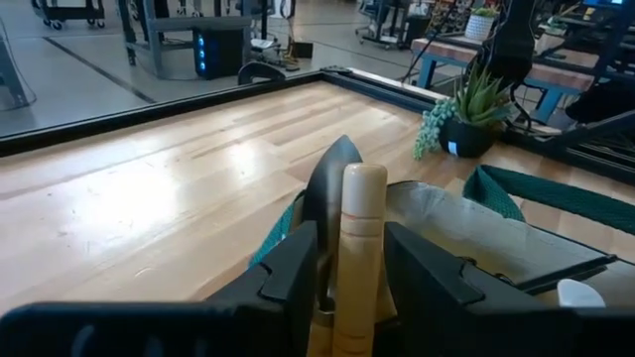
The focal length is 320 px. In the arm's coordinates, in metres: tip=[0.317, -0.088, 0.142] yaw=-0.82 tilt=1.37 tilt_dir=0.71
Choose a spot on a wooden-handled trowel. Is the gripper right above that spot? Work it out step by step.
Wooden-handled trowel: pixel (359, 233)
Spot straight below the gripper: (349, 237)
Offset right in the picture ≈ 0.002 m
Offset up in the picture ≈ -0.004 m
Picture right, in the arm's axes = (cos(yaw), sin(yaw)) = (cos(-0.82), sin(-0.82)) = (0.682, -0.731)
Picture up, in the arm's axes = (-sin(yaw), cos(yaw)) = (0.731, 0.682)
Move = offset right · picture right + offset up · picture up = 0.002 · (0.682, -0.731) + (-0.004) · (0.731, 0.682) = (-0.002, -0.004) m
Goal = tip + move = (0.317, -0.088) + (-0.002, -0.004) = (0.315, -0.092) m
Distance to move = √((-0.002)² + (-0.004)²) = 0.004 m
Lined up (within 0.02 m)? 0.004 < 0.02, so yes
